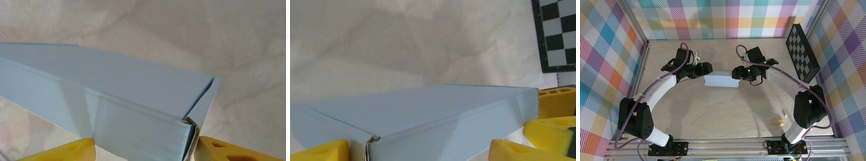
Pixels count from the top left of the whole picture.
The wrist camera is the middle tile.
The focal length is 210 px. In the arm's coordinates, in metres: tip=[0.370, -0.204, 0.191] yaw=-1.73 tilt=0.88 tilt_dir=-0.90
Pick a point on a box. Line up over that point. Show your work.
Box: pixel (427, 114)
Where the gripper would land: (409, 148)
Gap right in the image ≈ 0.023 m
Gap up in the image ≈ 0.015 m
Image right, in the arm's axes = (cos(yaw), sin(yaw)) = (cos(-1.73), sin(-1.73)) = (-0.159, -0.987)
Image up, in the arm's axes = (-sin(yaw), cos(yaw)) = (0.987, -0.159)
Move = gap right × image right + gap up × image up = 0.023 × (-0.159, -0.987) + 0.015 × (0.987, -0.159) = (0.011, -0.025) m
New position = tip + move = (0.370, -0.204) + (0.011, -0.025) = (0.381, -0.229) m
Length of the move = √(0.011² + (-0.025)²) = 0.027 m
Lined up to begin with (within 0.02 m)? 0.027 ≥ 0.02, so no
